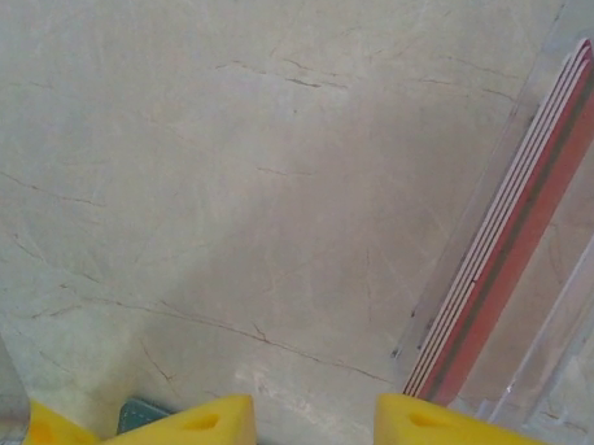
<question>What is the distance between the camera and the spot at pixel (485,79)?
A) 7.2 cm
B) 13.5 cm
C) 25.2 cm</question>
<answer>B</answer>
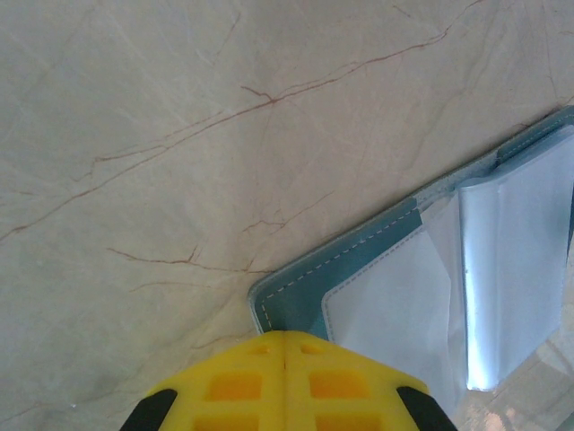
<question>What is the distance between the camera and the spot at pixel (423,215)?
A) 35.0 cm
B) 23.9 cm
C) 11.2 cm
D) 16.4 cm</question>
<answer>C</answer>
